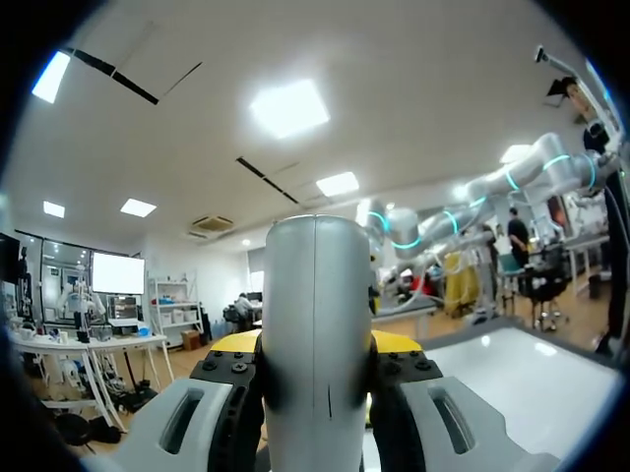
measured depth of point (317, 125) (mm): 1999
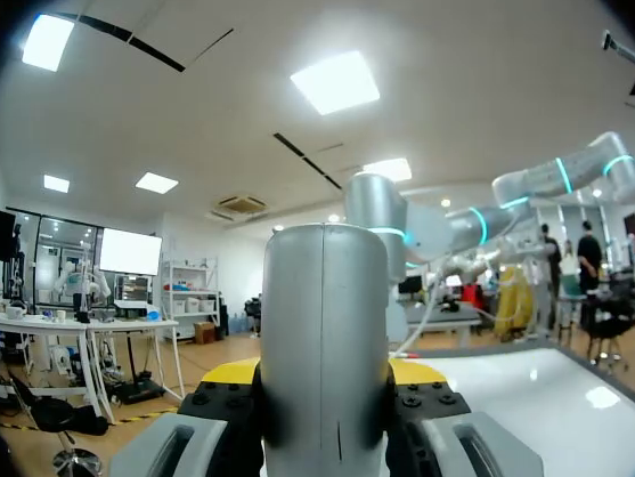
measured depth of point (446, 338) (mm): 3291
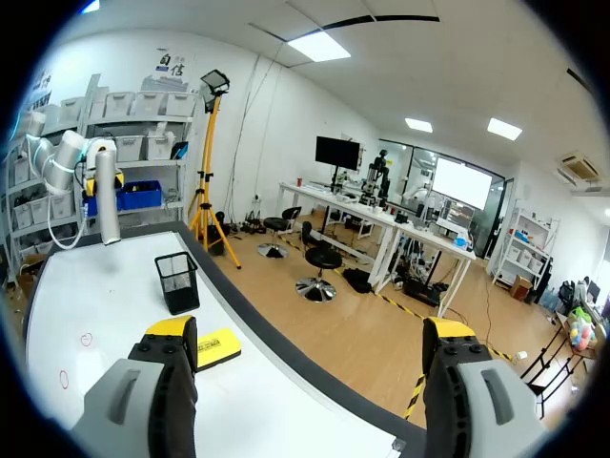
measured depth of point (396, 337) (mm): 1346
